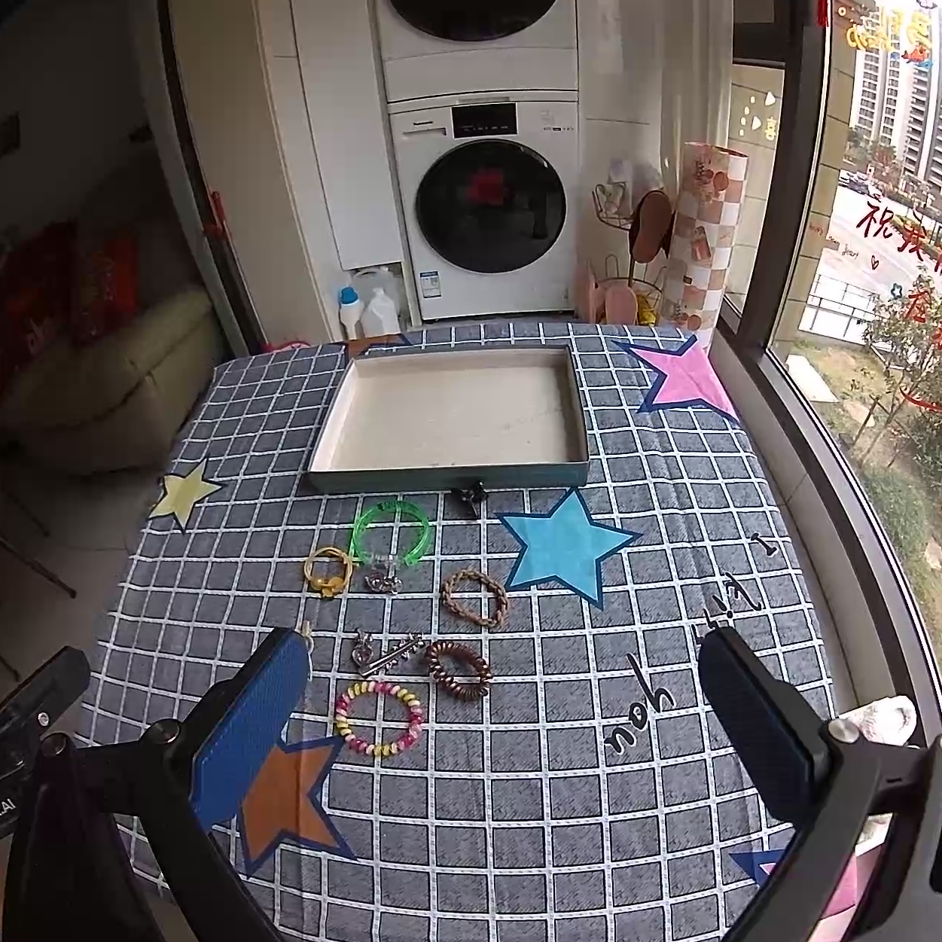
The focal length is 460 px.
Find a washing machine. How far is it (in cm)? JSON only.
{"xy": [486, 172], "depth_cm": 119.1}
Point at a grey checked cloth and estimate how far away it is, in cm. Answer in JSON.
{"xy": [511, 837], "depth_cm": 27.0}
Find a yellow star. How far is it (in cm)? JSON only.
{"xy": [181, 491], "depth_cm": 49.5}
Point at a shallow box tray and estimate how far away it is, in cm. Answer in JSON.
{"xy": [498, 416], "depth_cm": 52.8}
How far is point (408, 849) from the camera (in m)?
0.27
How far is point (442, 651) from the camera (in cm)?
36.1
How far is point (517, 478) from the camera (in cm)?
45.4
